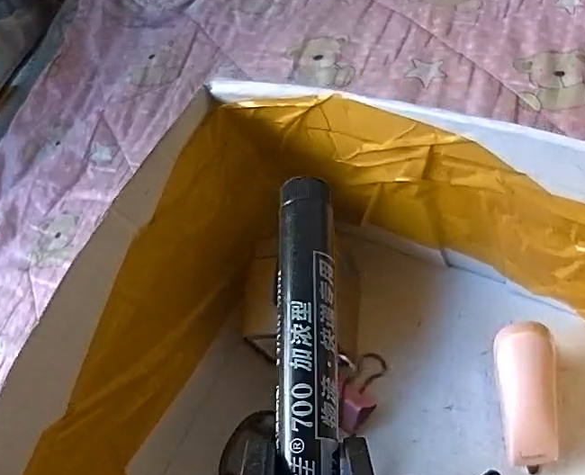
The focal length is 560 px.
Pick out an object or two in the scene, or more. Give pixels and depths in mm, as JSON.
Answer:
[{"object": "pink stapler", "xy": [526, 389], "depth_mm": 200}, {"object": "pink binder clip", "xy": [355, 410], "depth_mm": 249}, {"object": "black marker", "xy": [306, 328], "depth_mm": 124}]

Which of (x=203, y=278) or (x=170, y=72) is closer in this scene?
(x=203, y=278)

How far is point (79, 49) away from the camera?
555 millimetres

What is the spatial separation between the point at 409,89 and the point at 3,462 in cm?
32.4

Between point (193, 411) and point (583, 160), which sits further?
point (193, 411)

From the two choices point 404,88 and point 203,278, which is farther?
point 404,88

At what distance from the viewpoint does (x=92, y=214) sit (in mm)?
430

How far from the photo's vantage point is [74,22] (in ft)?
1.865

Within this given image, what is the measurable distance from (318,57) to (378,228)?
19.3 cm

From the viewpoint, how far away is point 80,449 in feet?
0.769

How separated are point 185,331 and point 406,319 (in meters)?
0.112

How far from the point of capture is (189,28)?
19.58 inches

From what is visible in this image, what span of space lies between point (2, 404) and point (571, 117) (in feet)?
1.102

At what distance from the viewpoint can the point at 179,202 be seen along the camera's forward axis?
0.250m

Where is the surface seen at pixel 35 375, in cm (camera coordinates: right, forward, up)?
(-10.8, 20.9, -5.5)

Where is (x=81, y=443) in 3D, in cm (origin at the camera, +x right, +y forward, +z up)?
(-10.0, 23.4, -9.4)

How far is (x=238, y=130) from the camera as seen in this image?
0.257m

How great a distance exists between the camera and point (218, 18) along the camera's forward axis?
493 mm
